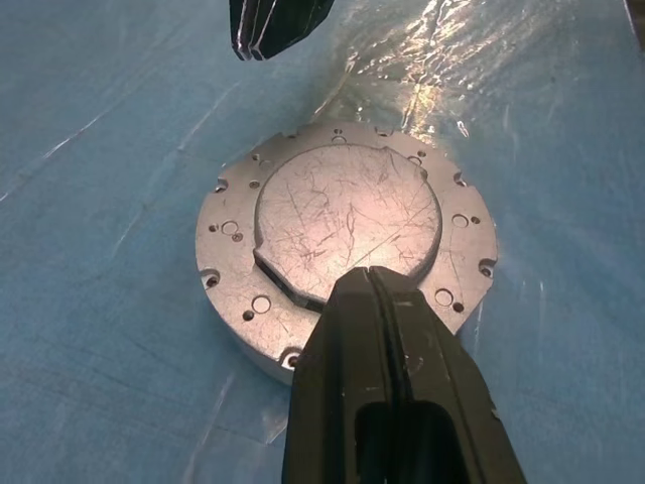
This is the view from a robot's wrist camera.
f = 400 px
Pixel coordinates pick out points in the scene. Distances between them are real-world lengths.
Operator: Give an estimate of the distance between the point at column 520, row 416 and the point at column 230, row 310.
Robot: 104 mm
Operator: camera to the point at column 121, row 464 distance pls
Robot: 124 mm
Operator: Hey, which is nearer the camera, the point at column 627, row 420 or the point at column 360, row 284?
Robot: The point at column 360, row 284
